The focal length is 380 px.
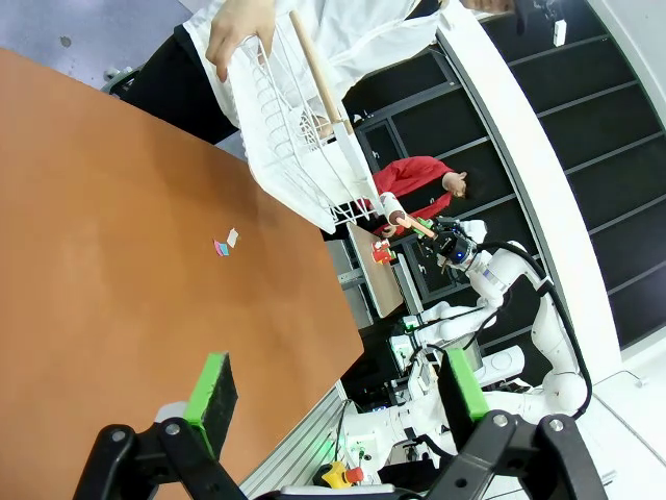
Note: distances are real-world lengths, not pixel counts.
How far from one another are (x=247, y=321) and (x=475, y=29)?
3.858 meters

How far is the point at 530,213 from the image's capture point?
122.64 inches

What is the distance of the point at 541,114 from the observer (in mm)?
3042

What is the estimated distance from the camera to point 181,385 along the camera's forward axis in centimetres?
41.2

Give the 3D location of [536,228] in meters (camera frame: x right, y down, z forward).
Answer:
(1.860, -0.246, 3.103)

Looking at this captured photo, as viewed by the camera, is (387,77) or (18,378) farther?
(387,77)

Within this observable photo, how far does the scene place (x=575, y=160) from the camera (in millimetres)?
2958

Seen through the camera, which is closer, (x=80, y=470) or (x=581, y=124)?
(x=80, y=470)

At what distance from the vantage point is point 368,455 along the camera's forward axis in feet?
3.211

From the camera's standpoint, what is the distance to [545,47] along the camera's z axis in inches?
118.57

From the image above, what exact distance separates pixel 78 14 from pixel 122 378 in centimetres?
231.2

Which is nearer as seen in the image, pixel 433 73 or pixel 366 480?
pixel 366 480

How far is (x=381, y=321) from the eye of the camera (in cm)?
226.1

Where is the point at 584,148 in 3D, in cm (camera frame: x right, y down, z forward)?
(239.1, -101.8, 293.2)

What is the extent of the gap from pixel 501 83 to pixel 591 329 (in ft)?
8.063

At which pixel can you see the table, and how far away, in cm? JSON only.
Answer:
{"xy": [94, 229], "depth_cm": 37.1}

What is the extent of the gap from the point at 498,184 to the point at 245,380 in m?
3.365

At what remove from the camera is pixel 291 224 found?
1.003 meters

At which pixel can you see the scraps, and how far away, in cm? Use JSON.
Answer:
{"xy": [222, 246], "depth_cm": 63.1}
